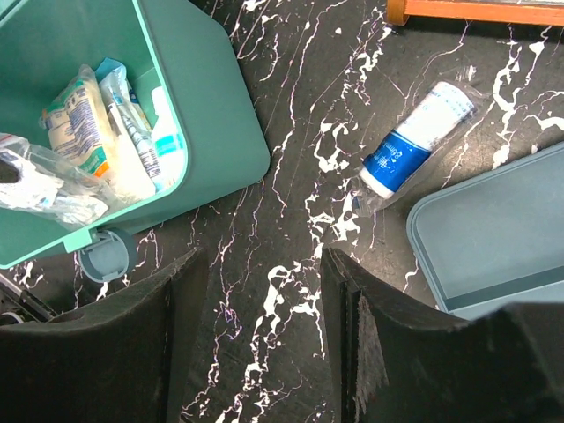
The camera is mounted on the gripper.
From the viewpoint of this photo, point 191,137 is 19.6 centimeters away.
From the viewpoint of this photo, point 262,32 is 29.2 centimeters away.
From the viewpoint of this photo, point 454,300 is 24.4 centimeters away.
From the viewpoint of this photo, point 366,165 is 24.7 centimeters away.
